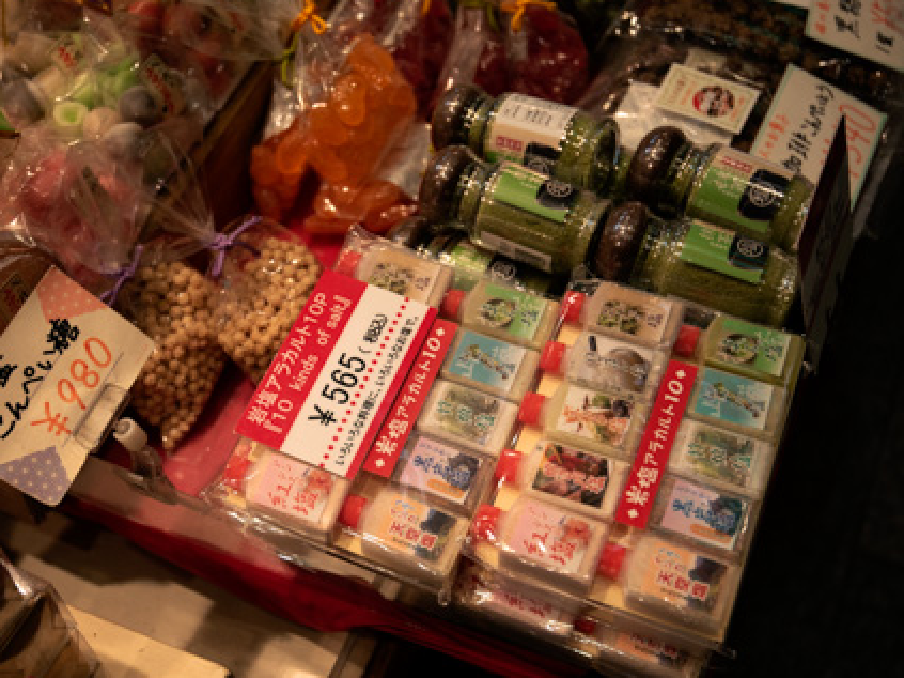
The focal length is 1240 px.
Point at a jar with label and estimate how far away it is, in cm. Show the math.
Location: (516, 210)
Opposite edges: (422, 178), (631, 253)
Apparent size = √((631 - 422)² + (253 - 178)²) = 222 px
True size ≈ 12.6 cm
Distance from the camera = focal length · true size / apparent size = 1240 · 12.6 / 222 = 70.4 cm
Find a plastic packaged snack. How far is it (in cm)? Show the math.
Location: (261, 291)
Opposite edges: (244, 371), (276, 223)
Apparent size = √((276 - 244)² + (371 - 223)²) = 151 px
True size ≈ 9.2 cm
Distance from the camera = focal length · true size / apparent size = 1240 · 9.2 / 151 = 75.5 cm
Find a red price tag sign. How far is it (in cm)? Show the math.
Location: (336, 373)
Opposite edges: (283, 452), (390, 291)
Apparent size = √((390 - 283)² + (452 - 291)²) = 193 px
True size ≈ 10.2 cm
Distance from the camera = focal length · true size / apparent size = 1240 · 10.2 / 193 = 65.5 cm
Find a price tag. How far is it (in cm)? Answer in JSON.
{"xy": [48, 390], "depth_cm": 63.4}
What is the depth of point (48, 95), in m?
0.77
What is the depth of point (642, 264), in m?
0.69
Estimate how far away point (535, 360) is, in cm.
66.9
